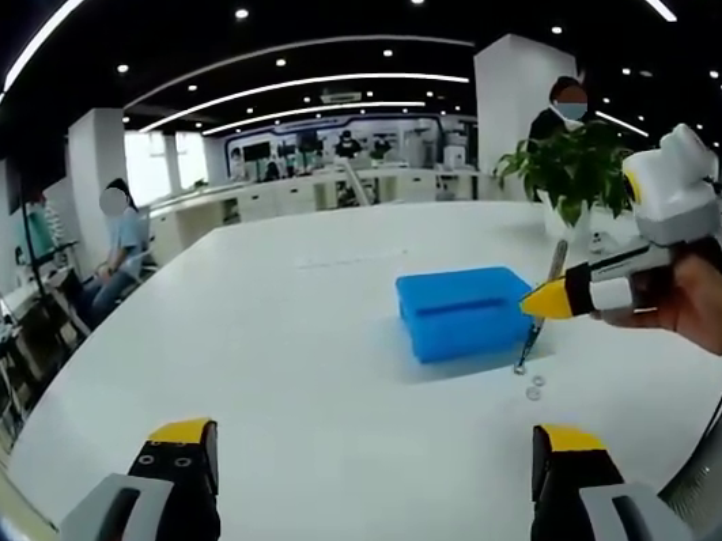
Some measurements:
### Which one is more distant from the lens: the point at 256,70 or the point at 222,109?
Probably the point at 222,109.

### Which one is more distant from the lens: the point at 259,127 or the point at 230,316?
Probably the point at 259,127.

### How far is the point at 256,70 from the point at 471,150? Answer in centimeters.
My estimate is 346 cm.

